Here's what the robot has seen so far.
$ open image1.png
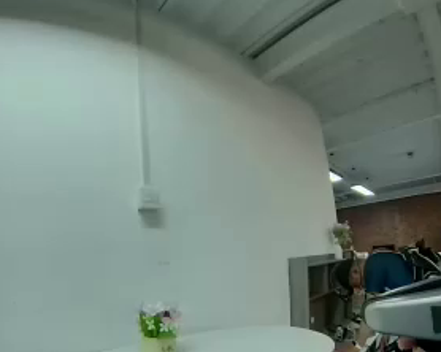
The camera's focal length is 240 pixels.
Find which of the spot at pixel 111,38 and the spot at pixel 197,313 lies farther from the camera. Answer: spot at pixel 111,38
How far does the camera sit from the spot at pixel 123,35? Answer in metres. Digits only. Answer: 1.19
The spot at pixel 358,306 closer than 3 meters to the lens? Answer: Yes.
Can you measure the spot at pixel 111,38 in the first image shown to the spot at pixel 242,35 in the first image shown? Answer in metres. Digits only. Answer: 1.02
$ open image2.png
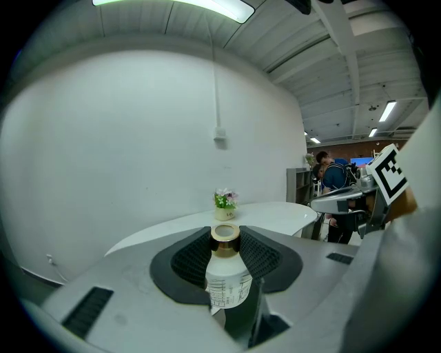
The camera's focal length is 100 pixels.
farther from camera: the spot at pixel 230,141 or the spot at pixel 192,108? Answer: spot at pixel 230,141
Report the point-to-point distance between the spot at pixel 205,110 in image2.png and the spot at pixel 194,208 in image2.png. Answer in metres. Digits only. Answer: 0.73
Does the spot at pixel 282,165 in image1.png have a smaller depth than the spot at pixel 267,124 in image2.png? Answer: No.
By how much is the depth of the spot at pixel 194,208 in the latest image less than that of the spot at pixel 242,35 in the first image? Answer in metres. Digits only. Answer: 1.12
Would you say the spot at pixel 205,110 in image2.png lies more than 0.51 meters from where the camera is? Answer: Yes.
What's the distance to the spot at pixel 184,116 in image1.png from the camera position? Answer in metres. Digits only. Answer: 1.26
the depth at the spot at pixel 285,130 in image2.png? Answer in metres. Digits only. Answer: 1.27
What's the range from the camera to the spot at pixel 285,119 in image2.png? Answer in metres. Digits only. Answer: 1.28
